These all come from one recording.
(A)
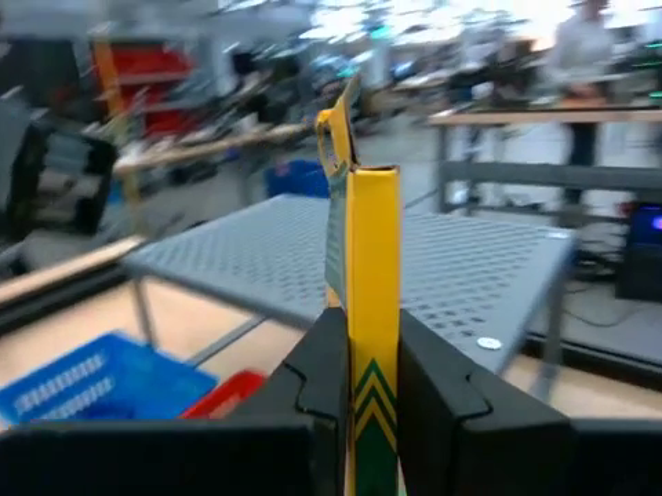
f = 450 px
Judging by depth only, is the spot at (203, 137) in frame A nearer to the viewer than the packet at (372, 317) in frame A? no
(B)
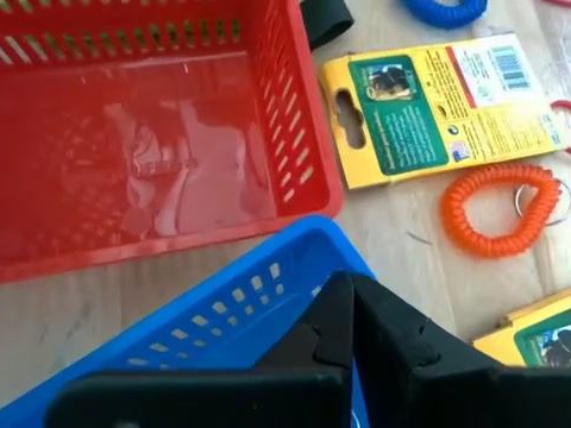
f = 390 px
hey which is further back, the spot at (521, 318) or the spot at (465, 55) the spot at (465, 55)
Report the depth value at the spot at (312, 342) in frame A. ~8 cm
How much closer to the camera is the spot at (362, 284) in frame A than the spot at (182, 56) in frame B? 11 cm
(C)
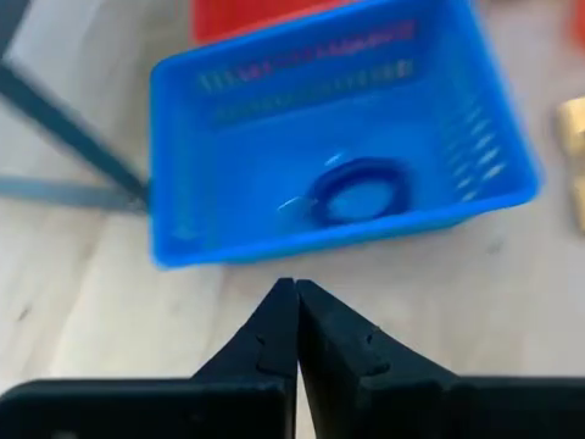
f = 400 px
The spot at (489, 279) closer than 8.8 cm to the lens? no
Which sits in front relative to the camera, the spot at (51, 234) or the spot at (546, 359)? the spot at (546, 359)
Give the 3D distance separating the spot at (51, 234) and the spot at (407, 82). ~24 cm
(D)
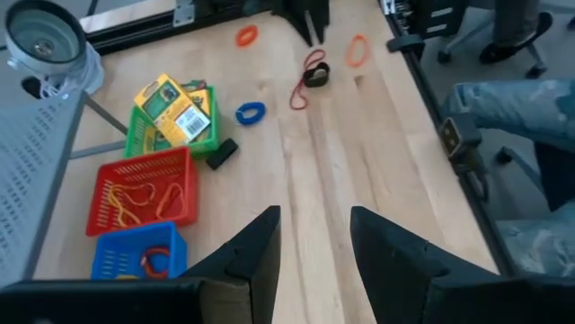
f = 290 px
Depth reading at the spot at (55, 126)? ~39 cm
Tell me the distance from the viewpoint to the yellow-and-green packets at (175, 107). ~46 cm
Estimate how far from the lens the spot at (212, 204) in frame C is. ~23 cm
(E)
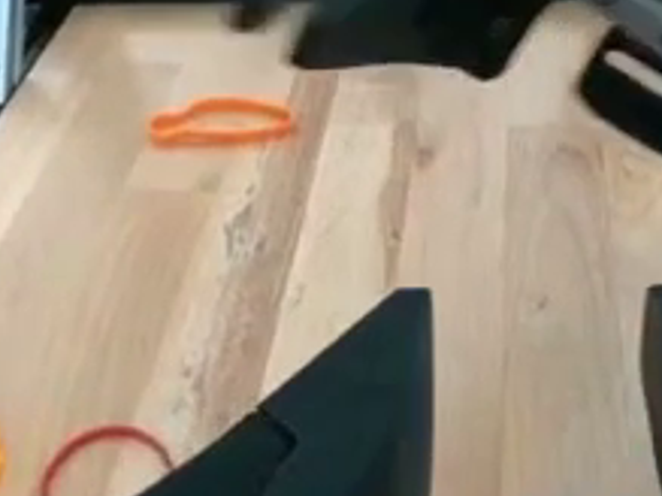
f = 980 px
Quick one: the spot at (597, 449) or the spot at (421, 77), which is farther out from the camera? the spot at (421, 77)
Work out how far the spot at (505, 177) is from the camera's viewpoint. ~47 cm
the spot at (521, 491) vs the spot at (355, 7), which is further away the spot at (521, 491)
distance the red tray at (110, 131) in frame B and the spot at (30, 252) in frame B ~6 cm
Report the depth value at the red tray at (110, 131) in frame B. ~18 cm
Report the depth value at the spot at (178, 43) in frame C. ~28 cm
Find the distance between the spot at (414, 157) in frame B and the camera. ~17 cm
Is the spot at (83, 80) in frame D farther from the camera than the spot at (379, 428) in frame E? yes
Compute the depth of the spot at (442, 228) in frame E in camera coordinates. ~45 cm
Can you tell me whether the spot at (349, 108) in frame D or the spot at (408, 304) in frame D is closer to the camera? the spot at (408, 304) in frame D
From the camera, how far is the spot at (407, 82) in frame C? ~23 cm
